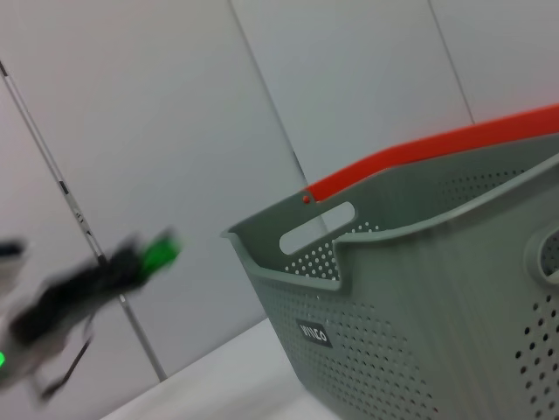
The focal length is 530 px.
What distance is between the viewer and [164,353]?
808 millimetres

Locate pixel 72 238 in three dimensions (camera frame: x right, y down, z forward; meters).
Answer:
(-0.305, 0.039, 0.765)

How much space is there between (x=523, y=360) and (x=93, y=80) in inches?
27.22

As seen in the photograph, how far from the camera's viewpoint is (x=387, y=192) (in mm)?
662

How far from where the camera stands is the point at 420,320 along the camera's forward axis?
0.307 meters

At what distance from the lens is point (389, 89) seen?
664mm

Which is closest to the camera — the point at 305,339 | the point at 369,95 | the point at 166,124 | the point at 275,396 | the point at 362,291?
the point at 362,291

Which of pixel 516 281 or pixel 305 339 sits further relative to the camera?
pixel 305 339

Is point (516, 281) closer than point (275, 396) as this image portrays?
Yes

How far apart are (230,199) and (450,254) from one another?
1.974 ft

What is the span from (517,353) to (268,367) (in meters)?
0.416

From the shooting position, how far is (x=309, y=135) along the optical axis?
84.8 cm

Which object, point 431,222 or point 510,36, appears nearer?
point 431,222

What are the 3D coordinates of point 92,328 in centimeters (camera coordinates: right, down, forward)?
(-27.8, 16.9, 77.0)

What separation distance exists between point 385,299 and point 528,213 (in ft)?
0.311

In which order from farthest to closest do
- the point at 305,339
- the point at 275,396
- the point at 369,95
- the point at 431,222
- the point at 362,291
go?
the point at 369,95 > the point at 275,396 > the point at 305,339 > the point at 362,291 > the point at 431,222

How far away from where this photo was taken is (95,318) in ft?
2.529

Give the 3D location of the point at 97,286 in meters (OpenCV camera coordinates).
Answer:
(-0.160, 0.064, 0.455)

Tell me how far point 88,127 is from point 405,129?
453 mm

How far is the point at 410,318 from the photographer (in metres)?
0.313

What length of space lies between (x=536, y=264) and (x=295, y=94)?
58.9 centimetres

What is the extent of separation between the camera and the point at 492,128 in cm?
52.5

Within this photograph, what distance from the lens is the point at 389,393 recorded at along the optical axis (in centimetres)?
37.3
